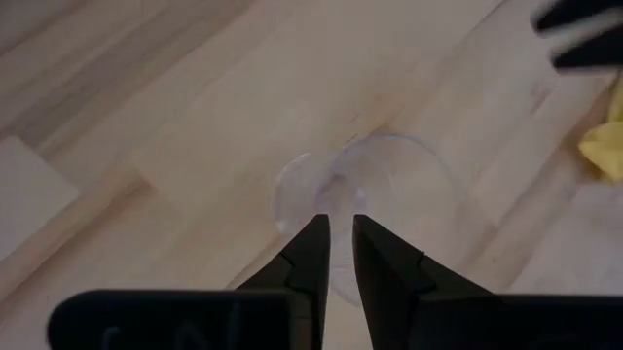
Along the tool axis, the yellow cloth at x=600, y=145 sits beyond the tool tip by 17.3 cm.
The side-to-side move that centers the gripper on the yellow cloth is 24.1 cm to the right.
